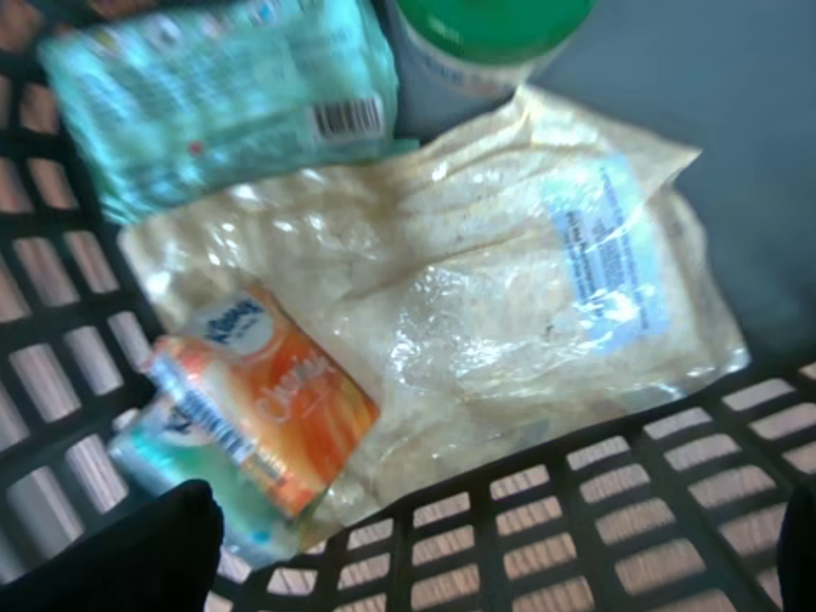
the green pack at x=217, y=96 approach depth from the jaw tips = 15.1 centimeters
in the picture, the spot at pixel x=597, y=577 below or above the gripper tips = below
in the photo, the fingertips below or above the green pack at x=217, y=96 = below
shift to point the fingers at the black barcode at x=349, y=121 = 4.4 centimeters left; 4.4 centimeters up
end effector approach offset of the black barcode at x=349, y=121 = 15.5 centimeters
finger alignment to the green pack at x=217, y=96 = 9.1 centimeters left; 5.3 centimeters up
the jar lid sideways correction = 0.7 centimeters right
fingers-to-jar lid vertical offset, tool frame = 7.4 centimeters up
